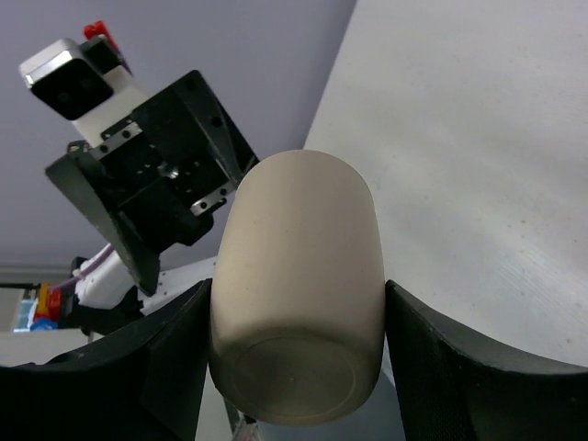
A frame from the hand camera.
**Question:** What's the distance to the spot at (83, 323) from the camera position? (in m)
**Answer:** 0.505 metres.

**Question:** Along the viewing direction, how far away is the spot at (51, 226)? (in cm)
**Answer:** 70.8 centimetres.

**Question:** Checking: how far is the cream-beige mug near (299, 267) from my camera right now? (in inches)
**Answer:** 4.3 inches.

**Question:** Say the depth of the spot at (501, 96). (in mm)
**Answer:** 410 millimetres.

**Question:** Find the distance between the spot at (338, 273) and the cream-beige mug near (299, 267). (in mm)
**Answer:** 12 millimetres.

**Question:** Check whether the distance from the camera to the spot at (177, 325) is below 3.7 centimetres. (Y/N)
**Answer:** N.

